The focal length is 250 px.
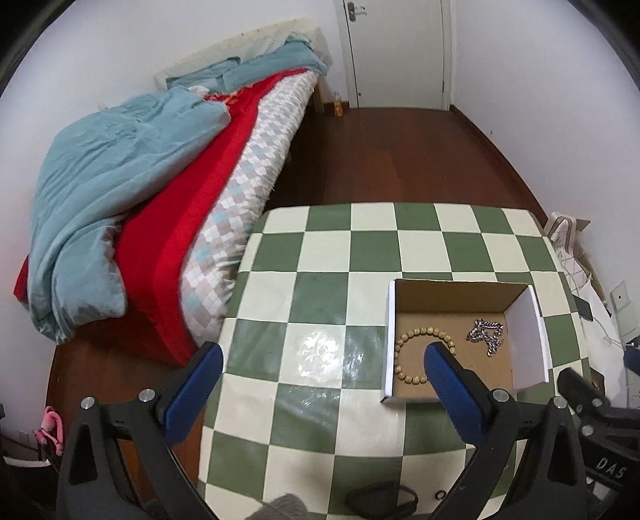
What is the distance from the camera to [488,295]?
243mm

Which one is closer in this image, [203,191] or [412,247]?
[412,247]

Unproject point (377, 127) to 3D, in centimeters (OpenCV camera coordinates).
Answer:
(40.0, -105.1, 154.0)

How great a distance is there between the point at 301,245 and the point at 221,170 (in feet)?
1.015

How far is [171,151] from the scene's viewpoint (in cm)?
49.3

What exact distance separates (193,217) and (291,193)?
0.836 metres

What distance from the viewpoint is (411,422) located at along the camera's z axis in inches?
8.70

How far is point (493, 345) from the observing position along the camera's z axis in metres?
0.246

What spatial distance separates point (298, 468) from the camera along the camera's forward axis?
20.7 cm

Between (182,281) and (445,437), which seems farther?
(182,281)

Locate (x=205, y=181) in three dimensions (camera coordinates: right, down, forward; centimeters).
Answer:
(-26.1, -20.1, 48.0)

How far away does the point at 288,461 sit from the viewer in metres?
0.213

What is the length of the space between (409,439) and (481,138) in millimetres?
1899

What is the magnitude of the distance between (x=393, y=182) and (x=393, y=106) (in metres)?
1.253

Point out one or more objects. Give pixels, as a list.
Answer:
- wooden bead bracelet [404, 352]
- open cardboard box [536, 324]
- silver chain [485, 335]
- door [395, 52]

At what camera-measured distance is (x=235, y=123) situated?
2.211 ft

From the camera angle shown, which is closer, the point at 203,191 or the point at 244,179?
the point at 203,191

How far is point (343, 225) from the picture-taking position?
0.399 metres
